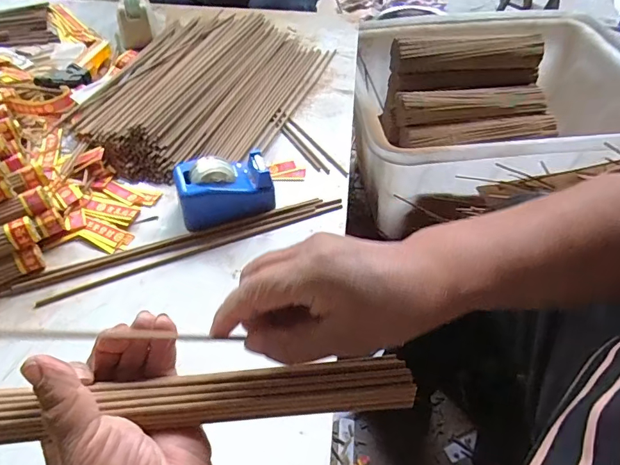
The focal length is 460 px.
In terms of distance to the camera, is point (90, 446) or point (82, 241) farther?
point (82, 241)

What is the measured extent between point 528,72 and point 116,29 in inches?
32.30

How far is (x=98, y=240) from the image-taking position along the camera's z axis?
0.452 meters

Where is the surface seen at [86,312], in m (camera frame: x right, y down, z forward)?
(-0.207, 0.074, 0.407)

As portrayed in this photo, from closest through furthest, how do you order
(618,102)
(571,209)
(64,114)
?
(571,209), (64,114), (618,102)

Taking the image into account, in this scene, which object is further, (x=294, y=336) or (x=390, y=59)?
(x=390, y=59)

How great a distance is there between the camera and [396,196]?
847mm

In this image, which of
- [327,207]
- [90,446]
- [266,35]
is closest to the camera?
[90,446]

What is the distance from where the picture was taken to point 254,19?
692 millimetres

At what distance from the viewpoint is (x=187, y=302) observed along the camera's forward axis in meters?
0.425

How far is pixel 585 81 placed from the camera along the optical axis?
3.236 feet

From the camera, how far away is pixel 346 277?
220 mm

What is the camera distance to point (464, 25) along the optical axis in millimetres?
988

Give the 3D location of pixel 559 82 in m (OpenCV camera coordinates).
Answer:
(0.515, -0.311, 0.986)

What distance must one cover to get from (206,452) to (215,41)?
0.582 meters

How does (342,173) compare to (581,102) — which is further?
(581,102)

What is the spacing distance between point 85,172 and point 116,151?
42 millimetres

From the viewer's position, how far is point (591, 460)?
22.4cm

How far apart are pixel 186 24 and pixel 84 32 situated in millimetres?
165

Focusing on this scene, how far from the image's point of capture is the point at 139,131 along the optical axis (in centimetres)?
50.5

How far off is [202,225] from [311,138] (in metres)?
0.187

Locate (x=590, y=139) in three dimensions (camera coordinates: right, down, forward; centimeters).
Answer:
(44.9, -14.9, 76.9)

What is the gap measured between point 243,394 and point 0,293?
0.302 metres
